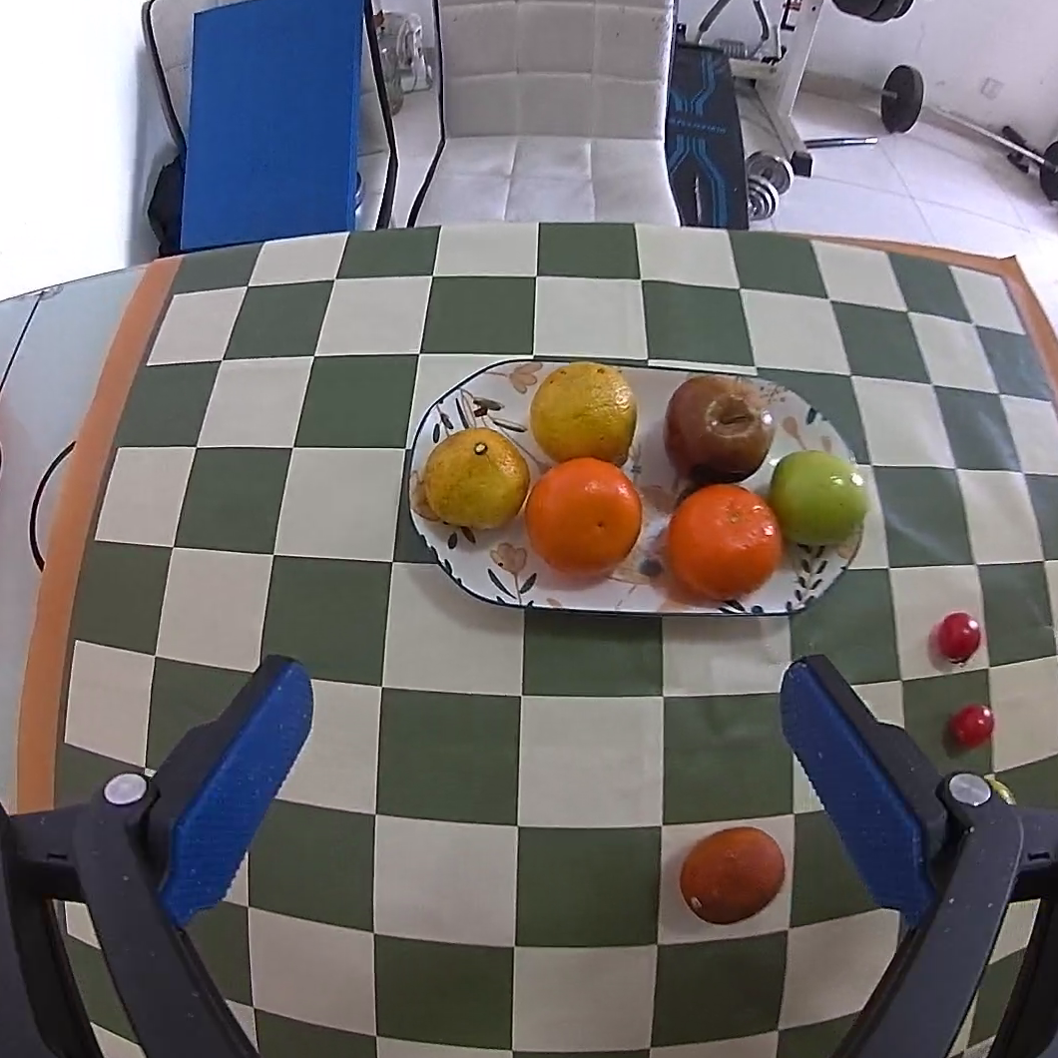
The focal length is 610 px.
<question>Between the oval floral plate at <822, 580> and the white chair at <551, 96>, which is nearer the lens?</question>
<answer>oval floral plate</answer>
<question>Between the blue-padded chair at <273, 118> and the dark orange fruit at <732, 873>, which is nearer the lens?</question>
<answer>dark orange fruit</answer>
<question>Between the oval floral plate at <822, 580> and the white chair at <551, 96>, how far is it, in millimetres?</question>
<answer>941</answer>
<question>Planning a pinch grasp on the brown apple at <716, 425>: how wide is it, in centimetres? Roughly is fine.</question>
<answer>6</answer>
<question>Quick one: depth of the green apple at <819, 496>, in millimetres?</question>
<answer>313</answer>
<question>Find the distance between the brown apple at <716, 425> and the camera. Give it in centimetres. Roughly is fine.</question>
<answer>33</answer>
